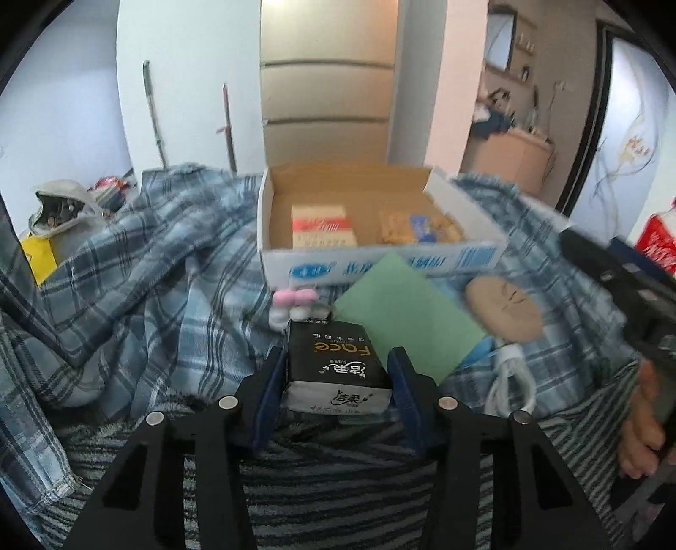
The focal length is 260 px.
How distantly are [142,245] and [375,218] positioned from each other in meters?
0.276

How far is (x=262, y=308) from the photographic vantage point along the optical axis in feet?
0.661

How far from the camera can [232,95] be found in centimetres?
107.0

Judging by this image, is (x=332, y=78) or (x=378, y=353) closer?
(x=378, y=353)

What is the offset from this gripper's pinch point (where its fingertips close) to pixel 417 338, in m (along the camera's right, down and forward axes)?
(0.052, 0.000, 0.031)

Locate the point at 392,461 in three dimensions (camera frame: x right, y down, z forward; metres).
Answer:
(0.027, 0.087, 0.105)

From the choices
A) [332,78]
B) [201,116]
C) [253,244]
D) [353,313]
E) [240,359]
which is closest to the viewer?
[240,359]

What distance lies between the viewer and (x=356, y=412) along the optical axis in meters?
0.110

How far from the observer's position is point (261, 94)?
0.756 m

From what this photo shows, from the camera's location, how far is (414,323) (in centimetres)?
16.7

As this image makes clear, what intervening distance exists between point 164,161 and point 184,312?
1.617 m

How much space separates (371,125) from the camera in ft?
3.020

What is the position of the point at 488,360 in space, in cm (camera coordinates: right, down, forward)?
(11.8, 5.9, 17.3)

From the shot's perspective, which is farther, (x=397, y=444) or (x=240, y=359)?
(x=240, y=359)

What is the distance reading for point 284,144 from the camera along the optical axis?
0.925 meters

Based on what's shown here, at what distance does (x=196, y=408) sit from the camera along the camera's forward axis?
112 millimetres

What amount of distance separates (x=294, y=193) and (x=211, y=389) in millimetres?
268

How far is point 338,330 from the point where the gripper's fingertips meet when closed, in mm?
14

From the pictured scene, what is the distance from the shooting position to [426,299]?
17.1 centimetres

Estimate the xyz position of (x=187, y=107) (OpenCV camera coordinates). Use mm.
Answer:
(-859, -1015, 1034)

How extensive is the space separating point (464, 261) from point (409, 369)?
0.173 metres

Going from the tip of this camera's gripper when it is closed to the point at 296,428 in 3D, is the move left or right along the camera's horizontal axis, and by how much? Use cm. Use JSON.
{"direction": "left", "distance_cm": 2.2}

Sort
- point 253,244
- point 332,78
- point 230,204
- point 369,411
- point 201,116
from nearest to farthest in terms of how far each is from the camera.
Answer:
point 369,411 < point 253,244 < point 230,204 < point 332,78 < point 201,116

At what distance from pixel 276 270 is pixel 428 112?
4.210 feet

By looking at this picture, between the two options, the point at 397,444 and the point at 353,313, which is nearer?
the point at 397,444

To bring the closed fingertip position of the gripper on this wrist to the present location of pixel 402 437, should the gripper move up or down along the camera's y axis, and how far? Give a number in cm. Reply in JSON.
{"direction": "down", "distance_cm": 4.9}

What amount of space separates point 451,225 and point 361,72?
0.896 meters
